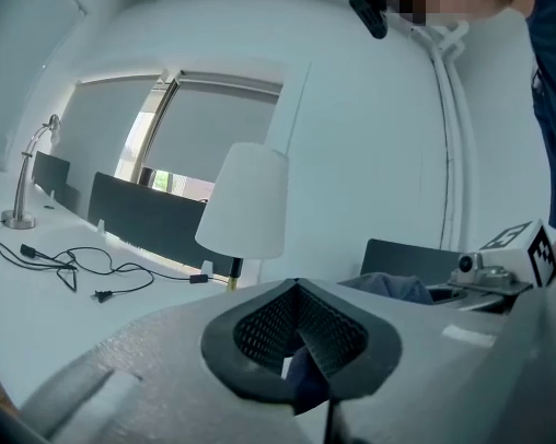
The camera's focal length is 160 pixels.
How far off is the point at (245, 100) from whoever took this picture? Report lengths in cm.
82.5 cm.
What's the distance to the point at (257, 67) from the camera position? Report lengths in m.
0.698 m.
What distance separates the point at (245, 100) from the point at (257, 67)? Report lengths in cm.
20.5 cm.
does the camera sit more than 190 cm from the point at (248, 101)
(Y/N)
N.
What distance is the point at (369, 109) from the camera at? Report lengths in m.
0.664 m.
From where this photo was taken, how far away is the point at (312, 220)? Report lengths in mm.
682 mm.
